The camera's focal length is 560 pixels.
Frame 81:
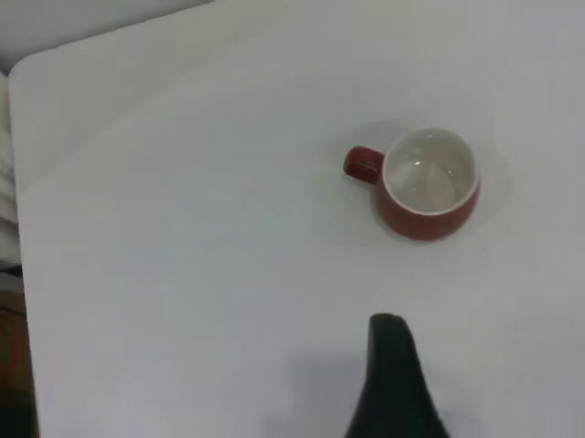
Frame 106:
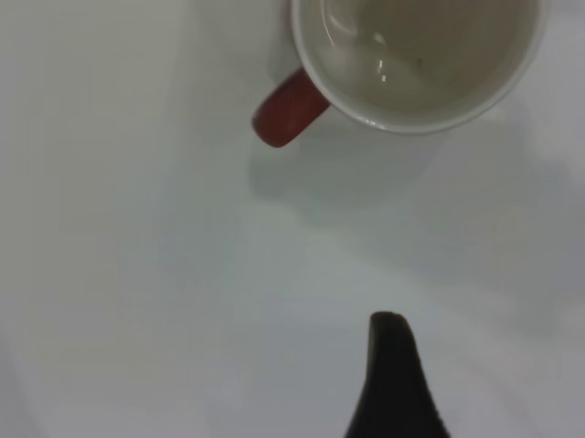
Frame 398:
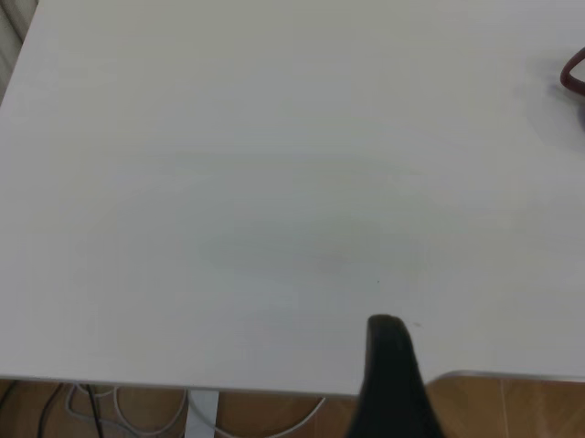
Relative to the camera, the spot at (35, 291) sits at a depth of 49 centimeters.
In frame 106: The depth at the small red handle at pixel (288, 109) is 22 centimeters.
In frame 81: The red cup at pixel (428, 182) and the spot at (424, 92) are 12 centimeters apart.
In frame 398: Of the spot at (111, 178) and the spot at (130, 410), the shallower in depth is the spot at (111, 178).
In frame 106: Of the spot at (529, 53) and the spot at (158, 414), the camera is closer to the spot at (529, 53).
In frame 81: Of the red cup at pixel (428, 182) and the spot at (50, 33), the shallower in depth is the red cup at pixel (428, 182).
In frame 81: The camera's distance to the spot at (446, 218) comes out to 46 centimeters.
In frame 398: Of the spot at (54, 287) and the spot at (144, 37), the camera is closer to the spot at (54, 287).
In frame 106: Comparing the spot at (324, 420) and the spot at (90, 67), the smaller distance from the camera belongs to the spot at (324, 420).
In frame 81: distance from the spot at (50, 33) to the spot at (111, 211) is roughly 24 centimeters
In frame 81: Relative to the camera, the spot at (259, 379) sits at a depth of 54 centimeters.
